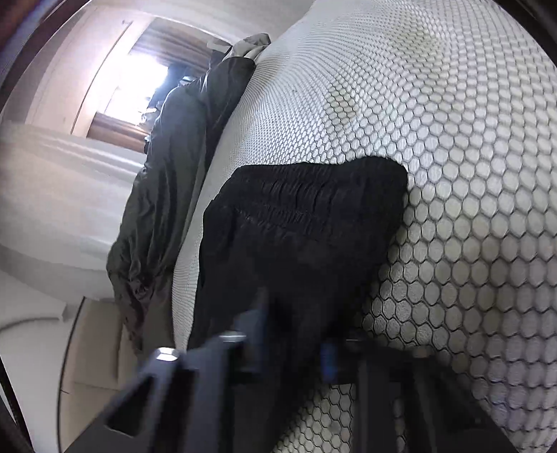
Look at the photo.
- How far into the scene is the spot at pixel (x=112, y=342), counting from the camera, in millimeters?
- 1479 millimeters.
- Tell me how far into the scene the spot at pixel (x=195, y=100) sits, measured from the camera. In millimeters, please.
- 894 millimeters.
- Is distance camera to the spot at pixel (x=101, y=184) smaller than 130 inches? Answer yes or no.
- Yes.
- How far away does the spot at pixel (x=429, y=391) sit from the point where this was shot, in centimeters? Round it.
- 4 centimeters.
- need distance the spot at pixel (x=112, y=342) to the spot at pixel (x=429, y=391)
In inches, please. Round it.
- 97 inches.
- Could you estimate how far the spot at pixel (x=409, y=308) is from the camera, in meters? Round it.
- 0.09 meters.
